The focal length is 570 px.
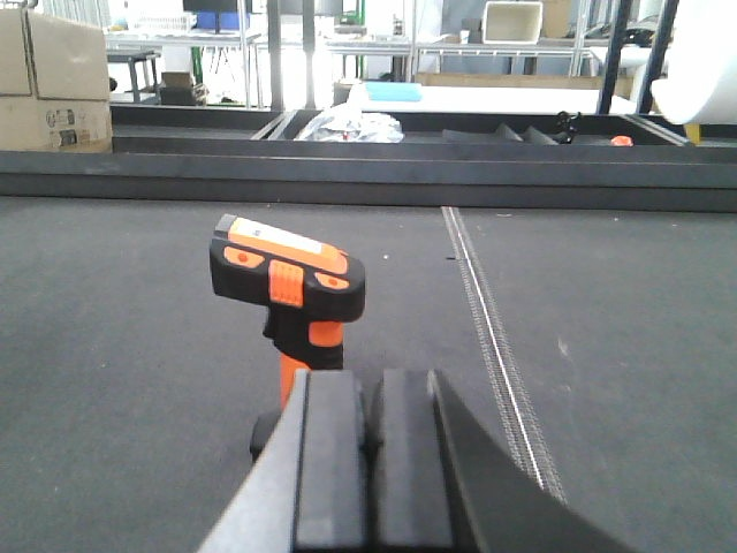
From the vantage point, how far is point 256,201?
980 mm

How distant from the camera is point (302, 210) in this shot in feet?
3.099

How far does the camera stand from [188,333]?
594mm

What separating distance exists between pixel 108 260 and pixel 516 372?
535mm

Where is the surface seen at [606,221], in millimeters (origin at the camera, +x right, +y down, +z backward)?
(377, -59, -901)

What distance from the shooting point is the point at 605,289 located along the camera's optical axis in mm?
694

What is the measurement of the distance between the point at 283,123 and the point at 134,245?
1.039 metres

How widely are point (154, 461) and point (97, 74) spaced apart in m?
0.963

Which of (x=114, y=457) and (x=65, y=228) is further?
(x=65, y=228)

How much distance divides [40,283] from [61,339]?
0.487ft

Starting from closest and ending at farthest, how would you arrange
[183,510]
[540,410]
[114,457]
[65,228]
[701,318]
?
[183,510]
[114,457]
[540,410]
[701,318]
[65,228]

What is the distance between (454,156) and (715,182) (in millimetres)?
459

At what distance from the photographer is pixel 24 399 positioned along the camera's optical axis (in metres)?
0.496

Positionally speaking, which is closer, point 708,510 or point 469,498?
point 469,498

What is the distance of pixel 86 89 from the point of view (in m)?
1.108

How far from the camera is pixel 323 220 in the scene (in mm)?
900

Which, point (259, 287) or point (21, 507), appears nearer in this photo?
point (259, 287)

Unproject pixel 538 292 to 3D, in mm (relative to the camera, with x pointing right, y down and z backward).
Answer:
(207, 39, -687)

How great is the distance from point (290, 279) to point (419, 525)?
0.934 feet

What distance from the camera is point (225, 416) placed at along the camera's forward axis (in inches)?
18.79

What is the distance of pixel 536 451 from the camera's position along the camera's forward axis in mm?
446

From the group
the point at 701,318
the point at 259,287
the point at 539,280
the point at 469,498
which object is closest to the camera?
the point at 469,498

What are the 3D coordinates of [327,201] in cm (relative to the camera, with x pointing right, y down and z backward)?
(-6.6, -10.0, -97.4)
